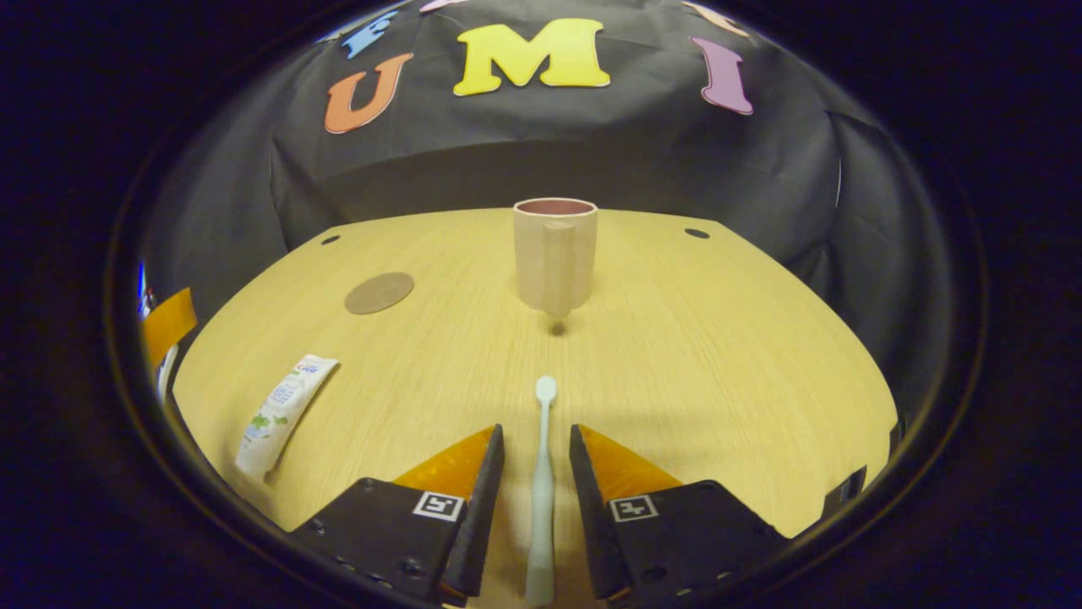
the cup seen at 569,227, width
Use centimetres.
The cup seen at 569,227: about 7.1 cm.
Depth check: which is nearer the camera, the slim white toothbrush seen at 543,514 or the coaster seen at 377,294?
Should be the slim white toothbrush.
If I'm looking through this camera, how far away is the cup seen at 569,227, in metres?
That's 0.180 m.
